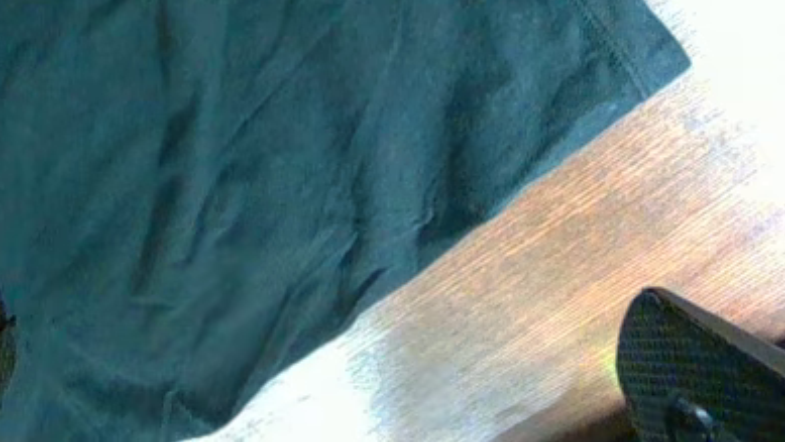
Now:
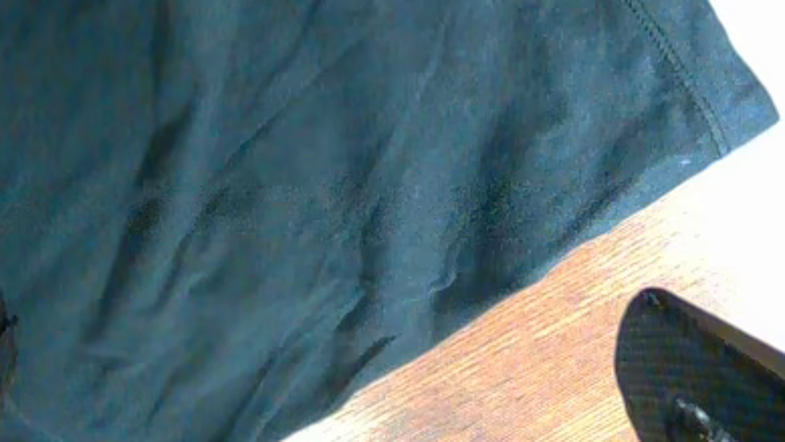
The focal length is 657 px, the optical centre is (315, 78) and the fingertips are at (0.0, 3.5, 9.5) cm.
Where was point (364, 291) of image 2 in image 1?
[357, 233]
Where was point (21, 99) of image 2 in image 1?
[52, 102]
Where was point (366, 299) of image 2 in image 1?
[360, 239]
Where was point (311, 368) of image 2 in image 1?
[322, 297]
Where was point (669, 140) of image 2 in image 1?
[598, 91]
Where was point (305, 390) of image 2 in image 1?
[319, 315]
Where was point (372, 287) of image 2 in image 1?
[363, 229]
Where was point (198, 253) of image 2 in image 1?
[218, 213]
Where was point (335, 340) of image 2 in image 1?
[339, 273]
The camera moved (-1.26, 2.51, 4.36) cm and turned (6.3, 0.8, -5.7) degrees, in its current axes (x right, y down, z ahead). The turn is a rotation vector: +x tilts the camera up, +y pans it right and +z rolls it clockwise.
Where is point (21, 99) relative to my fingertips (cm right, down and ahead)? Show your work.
In image 1: (52, 102)
Lens distortion: small
Without the rotation = (52, 102) rotated by (-6.3, -0.8, 5.7) degrees = (34, 148)
Shift in y = 148 - 99 = 49 px
Pixels from centre = 148 - 78 = 70 px
Depth = (focal length * move down - pixels from centre * move ahead) / shift = (657 * 2.51 - 70 * 4.36) / 49 = (1649.07 - 305.2) / 49 = 1343.87 / 49 = 27.4 cm
Right of the camera = (x - centre x) * depth / focal length = (21 - 315) * 27.4 / 657 = -12.3 cm
Down from the camera = (y - centre y) * depth / focal length = (99 - 78) * 27.4 / 657 = 0.9 cm
Offset = (right, down, depth) - fingertips = (-12.3, 0.9, 27.4) - (0.0, 3.5, 9.5) = (-12.3, -2.6, 17.9) cm
Would the fingertips close on that exact spot? no
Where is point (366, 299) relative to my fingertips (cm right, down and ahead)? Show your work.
In image 1: (360, 239)
Lens distortion: small
Without the rotation = (360, 239) rotated by (-6.3, -0.8, 5.7) degrees = (332, 321)
Shift in x = 332 - 366 = -34 px
Pixels from centre = 332 - 315 = 17 px
Depth = (focal length * move right - pixels from centre * move ahead) / shift = (657 * (-1.26) - 17 * 4.36) / (-34) = (-827.82 - 74.12) / (-34) = -901.94 / (-34) = 26.5 cm
Right of the camera = (x - centre x) * depth / focal length = (366 - 315) * 26.5 / 657 = 2.1 cm
Down from the camera = (y - centre y) * depth / focal length = (299 - 78) * 26.5 / 657 = 8.9 cm
Offset = (right, down, depth) - fingertips = (2.1, 8.9, 26.5) - (0.0, 3.5, 9.5) = (2.1, 5.4, 17.0) cm
Would the fingertips close on that exact spot? no
